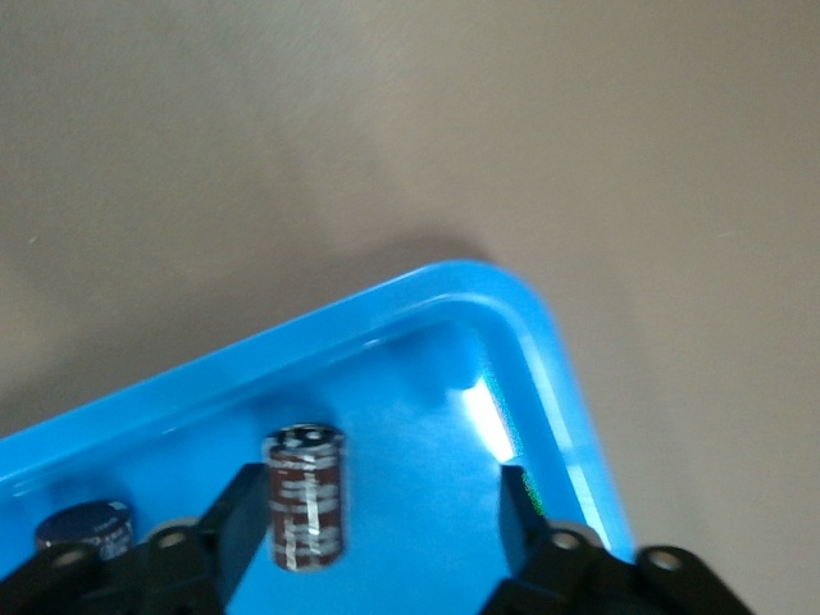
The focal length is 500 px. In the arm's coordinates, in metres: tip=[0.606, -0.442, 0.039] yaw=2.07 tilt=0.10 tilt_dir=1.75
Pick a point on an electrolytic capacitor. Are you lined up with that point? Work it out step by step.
Electrolytic capacitor: at (306, 497)
Where the gripper would land: (379, 456)
Error right in the picture: about -0.026 m
Error up in the picture: about -0.001 m
Picture right, in the arm's axes = (cos(yaw), sin(yaw)) = (cos(2.07), sin(2.07)) = (-0.479, 0.878)
Picture up, in the arm's axes = (-sin(yaw), cos(yaw)) = (-0.878, -0.479)
Move = error right * picture right + error up * picture up = -0.026 * (-0.479, 0.878) + (-0.001) * (-0.878, -0.479) = (0.013, -0.022) m
Goal = tip + move = (0.606, -0.442) + (0.013, -0.022) = (0.619, -0.464) m
Distance to move = sqrt(0.013^2 + (-0.022)^2) = 0.026 m
Lined up (within 0.02 m)? 0.026 >= 0.02, so no
